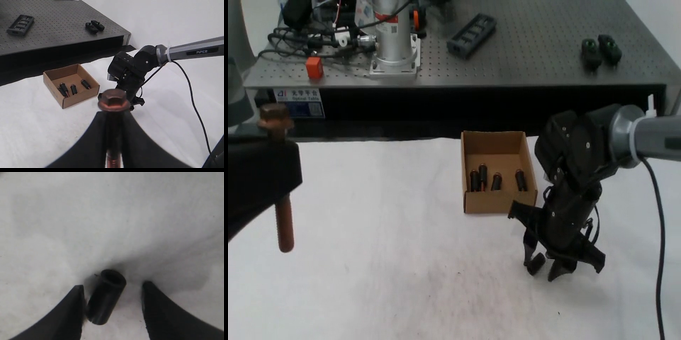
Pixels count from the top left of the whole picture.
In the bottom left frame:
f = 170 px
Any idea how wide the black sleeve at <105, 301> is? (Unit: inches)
The width across the black sleeve at <105, 301> works out to 0.7 inches.
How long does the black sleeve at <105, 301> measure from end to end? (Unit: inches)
Lengthwise, the black sleeve at <105, 301> comes in at around 1.5 inches.
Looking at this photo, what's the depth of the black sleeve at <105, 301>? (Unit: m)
From the viewpoint of this photo, the black sleeve at <105, 301> is 0.114 metres away.
